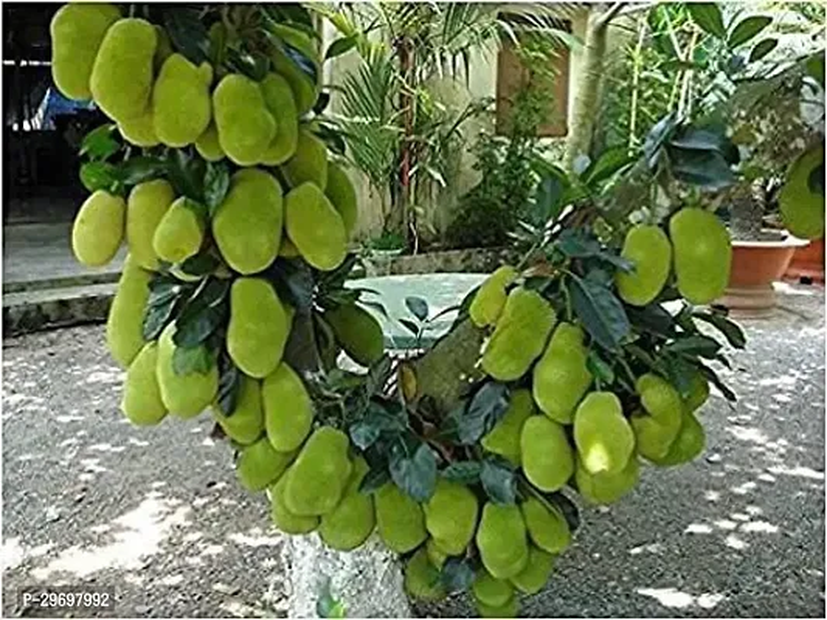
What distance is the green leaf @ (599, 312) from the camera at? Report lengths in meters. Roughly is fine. It's 3.14 m away.
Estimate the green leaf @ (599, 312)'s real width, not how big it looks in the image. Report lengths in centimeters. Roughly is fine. Just about 9 cm.
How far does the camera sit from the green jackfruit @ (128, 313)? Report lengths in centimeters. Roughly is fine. Depth: 324 cm.
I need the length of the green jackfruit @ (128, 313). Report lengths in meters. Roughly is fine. close to 0.24 m
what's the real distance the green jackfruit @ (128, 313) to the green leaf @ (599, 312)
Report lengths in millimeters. That's roughly 1026 mm.
